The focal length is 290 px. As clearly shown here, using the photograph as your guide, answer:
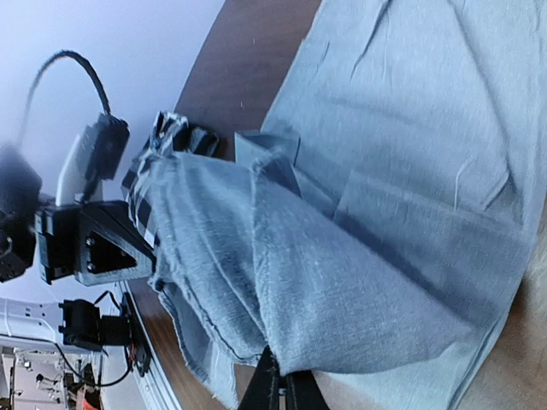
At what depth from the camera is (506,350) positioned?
4.20 inches

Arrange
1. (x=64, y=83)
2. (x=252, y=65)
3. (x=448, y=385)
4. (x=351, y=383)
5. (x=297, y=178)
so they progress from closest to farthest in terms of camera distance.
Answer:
(x=448, y=385) < (x=351, y=383) < (x=297, y=178) < (x=252, y=65) < (x=64, y=83)

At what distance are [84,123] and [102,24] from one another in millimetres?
215

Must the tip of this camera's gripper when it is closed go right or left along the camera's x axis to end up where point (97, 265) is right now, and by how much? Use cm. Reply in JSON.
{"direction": "left", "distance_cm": 15.0}

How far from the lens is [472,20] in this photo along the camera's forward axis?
13.8cm

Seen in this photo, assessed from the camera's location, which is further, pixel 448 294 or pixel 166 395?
pixel 166 395

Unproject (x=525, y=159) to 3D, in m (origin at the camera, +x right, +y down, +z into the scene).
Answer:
(0.134, -0.024, 0.116)

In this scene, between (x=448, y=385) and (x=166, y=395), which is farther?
(x=166, y=395)

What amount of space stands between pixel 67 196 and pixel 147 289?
320 millimetres

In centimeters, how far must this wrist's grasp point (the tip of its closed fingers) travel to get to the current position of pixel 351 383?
11.6

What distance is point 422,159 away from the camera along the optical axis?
0.15 m

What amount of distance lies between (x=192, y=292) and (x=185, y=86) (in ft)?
1.66

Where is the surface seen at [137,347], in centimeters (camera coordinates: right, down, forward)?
(-26.3, 26.9, 45.2)

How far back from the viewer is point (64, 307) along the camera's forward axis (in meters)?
0.40

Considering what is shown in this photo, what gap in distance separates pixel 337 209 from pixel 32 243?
319mm

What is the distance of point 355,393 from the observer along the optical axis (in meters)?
0.17

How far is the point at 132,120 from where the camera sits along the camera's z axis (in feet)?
1.77

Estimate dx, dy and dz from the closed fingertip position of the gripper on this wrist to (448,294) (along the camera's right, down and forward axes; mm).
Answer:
(88, -7, 37)

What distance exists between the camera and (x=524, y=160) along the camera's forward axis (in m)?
0.12

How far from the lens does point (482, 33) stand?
0.438ft

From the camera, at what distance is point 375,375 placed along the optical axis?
156 mm

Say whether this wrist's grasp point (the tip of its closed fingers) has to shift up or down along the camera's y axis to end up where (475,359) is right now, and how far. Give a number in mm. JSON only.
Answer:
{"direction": "down", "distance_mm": 28}

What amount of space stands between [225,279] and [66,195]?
172 millimetres

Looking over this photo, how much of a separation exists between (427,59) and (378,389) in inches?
8.62

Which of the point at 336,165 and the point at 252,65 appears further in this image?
the point at 252,65

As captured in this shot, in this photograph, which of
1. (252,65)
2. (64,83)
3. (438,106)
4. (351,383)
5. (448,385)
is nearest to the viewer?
(448,385)

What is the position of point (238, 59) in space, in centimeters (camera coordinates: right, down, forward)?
(-5.9, -21.5, 39.5)
